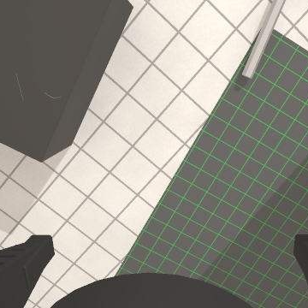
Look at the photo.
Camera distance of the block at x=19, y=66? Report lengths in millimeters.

About 112mm

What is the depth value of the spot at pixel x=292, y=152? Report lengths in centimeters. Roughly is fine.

About 14cm

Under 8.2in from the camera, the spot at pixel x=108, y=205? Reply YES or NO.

YES

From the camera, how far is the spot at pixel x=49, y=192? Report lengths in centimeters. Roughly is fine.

About 16cm

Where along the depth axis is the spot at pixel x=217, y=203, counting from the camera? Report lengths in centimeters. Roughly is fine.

About 15cm

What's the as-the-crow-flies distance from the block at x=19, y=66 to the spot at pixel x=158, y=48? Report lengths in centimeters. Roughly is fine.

About 6cm

